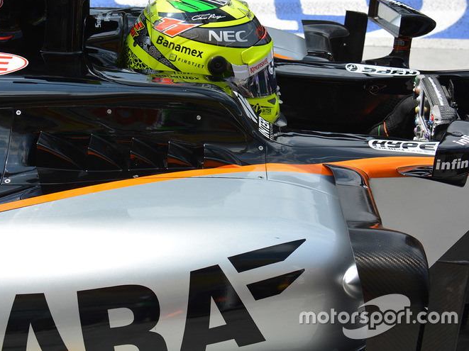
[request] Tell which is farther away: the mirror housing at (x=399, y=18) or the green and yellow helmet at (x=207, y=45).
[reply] The mirror housing.
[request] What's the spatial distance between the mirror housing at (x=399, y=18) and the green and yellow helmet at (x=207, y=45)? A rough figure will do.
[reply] 0.6 metres.
